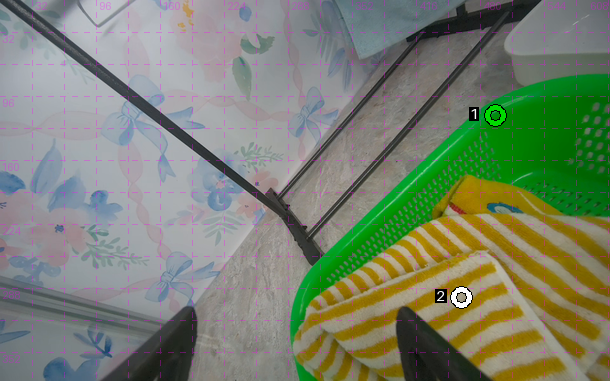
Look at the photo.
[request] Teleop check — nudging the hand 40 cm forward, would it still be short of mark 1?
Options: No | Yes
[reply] No
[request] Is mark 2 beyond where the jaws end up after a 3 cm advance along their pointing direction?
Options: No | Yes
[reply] Yes
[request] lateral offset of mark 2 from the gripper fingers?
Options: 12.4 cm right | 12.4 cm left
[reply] 12.4 cm right
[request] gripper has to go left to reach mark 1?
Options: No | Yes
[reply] No
